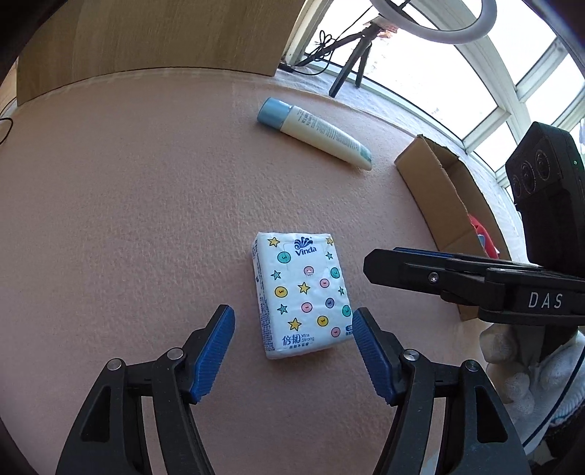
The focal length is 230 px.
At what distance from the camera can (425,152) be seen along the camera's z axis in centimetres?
24.5

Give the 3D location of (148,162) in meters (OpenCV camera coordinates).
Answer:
(-0.124, -0.074, 0.153)

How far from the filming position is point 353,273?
7.16 inches

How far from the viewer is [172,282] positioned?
0.413ft

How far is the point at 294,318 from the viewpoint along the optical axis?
118 mm

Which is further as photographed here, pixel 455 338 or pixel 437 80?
pixel 437 80

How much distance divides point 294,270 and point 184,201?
0.098 meters

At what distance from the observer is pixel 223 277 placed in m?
0.141

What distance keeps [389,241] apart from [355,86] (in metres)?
0.479

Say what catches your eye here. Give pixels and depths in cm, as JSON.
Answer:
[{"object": "pink table", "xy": [128, 219], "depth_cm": 12.9}, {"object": "bottle", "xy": [314, 133], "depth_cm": 21.8}, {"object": "cardboard box", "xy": [439, 201], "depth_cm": 24.0}, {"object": "tissue pack", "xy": [301, 297], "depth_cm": 12.5}]

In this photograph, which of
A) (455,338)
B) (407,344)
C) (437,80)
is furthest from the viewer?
(437,80)

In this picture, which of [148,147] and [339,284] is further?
[148,147]

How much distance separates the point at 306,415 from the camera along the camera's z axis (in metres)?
0.118

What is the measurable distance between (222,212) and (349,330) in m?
0.121

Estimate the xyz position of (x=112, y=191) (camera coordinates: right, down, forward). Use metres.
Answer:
(-0.143, -0.045, 0.130)

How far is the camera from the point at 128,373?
58 millimetres

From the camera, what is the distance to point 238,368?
0.119m

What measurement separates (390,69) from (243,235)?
2.183 ft
